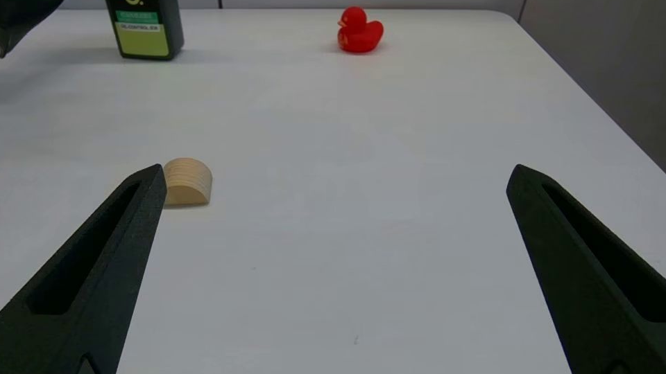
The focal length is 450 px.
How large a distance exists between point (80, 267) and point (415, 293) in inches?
9.12

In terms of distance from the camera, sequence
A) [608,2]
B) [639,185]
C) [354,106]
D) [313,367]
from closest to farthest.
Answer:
1. [313,367]
2. [639,185]
3. [354,106]
4. [608,2]

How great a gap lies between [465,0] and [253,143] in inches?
18.90

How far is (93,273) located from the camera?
0.086m

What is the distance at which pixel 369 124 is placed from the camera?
44.7 centimetres

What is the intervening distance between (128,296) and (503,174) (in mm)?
351

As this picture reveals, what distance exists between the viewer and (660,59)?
0.782 metres

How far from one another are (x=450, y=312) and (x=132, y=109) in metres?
0.364

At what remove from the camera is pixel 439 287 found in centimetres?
29.5

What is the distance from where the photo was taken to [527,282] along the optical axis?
303 millimetres

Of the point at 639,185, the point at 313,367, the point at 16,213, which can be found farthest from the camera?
the point at 639,185

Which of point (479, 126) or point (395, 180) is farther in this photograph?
point (479, 126)

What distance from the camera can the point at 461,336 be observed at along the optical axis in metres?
0.269

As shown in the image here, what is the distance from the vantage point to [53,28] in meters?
0.628

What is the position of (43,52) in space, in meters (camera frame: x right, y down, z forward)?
(-0.380, -0.176, 0.556)

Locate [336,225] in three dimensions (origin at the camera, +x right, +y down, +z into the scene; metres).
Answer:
(0.002, 0.029, 0.334)

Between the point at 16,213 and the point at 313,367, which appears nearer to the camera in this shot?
the point at 313,367

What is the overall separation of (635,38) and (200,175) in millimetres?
747

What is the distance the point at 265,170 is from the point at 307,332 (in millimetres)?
161

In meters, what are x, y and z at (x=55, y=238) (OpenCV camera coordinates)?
(-0.202, 0.038, 0.307)

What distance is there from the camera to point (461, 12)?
721 mm

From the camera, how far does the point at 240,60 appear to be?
1.818 ft

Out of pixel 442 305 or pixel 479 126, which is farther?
pixel 479 126
